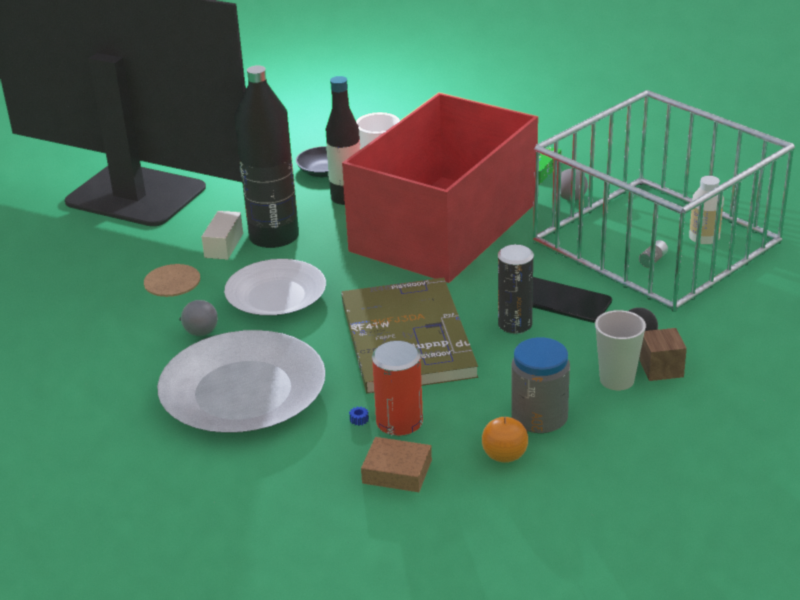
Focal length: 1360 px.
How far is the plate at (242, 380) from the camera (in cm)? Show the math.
Actual span: about 24.3 cm
Edges: (158, 391), (324, 370)
Span in pixels = sqrt((324 - 158)^2 + (391 - 370)^2) = 167 px
Depth = focal length * actual span / span in pixels = 1360 * 24.3 / 167 = 197.9 cm
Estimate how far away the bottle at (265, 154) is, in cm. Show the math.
Actual span: about 31.9 cm
Edges: (255, 66), (276, 247)
Span in pixels = sqrt((276 - 255)^2 + (247 - 66)^2) = 182 px
Depth = focal length * actual span / span in pixels = 1360 * 31.9 / 182 = 238.4 cm
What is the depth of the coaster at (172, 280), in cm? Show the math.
Actual span: about 9.2 cm
Edges: (144, 280), (199, 280)
Span in pixels = 199 - 144 = 55 px
Depth = focal length * actual span / span in pixels = 1360 * 9.2 / 55 = 227.5 cm
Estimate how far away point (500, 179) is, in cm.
226.5
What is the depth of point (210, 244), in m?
2.288
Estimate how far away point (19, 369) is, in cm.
206.1
